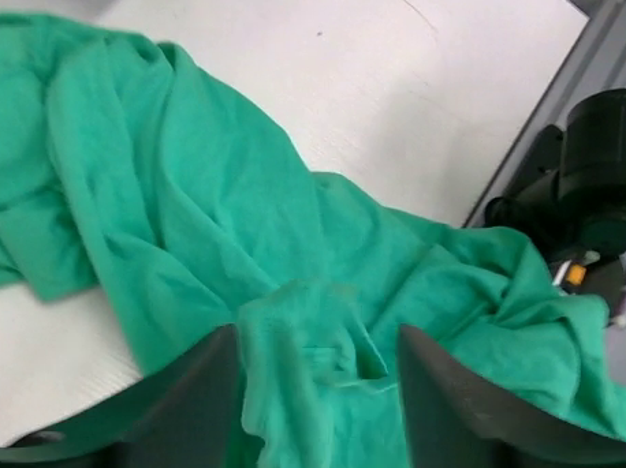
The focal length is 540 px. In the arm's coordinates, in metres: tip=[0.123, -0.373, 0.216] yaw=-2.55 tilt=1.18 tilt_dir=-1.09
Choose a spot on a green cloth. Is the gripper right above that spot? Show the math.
Green cloth: pixel (64, 157)
Going straight down, the gripper lands at: (260, 374)
Error right in the image ≈ -0.107 m
Error up in the image ≈ 0.118 m
Image right, in the arm's axes = (cos(yaw), sin(yaw)) = (cos(-2.55), sin(-2.55)) = (-0.830, -0.558)
Image up, in the arm's axes = (-sin(yaw), cos(yaw)) = (0.558, -0.830)
Move = error right × image right + error up × image up = -0.107 × (-0.830, -0.558) + 0.118 × (0.558, -0.830) = (0.155, -0.038) m
Goal = tip + move = (0.123, -0.373) + (0.155, -0.038) = (0.278, -0.411) m
Distance to move = √(0.155² + (-0.038)²) = 0.160 m
Lined up (within 0.02 m)? 0.160 ≥ 0.02, so no
